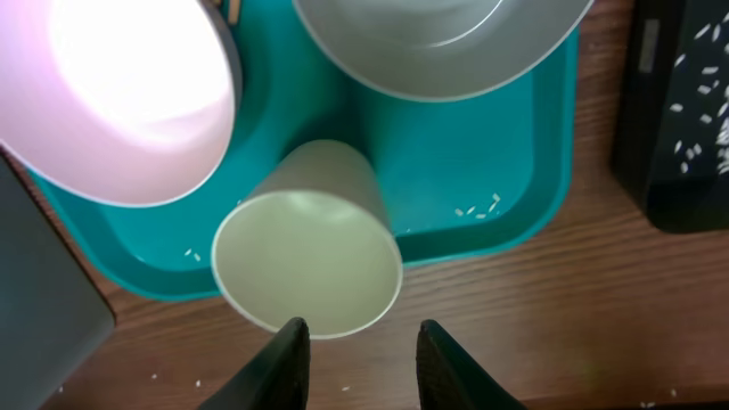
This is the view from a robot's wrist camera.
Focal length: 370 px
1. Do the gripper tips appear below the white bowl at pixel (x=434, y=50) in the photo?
Yes.
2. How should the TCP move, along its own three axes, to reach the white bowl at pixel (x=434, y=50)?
Shift 36 millimeters to the right, 64 millimeters up and 128 millimeters forward.
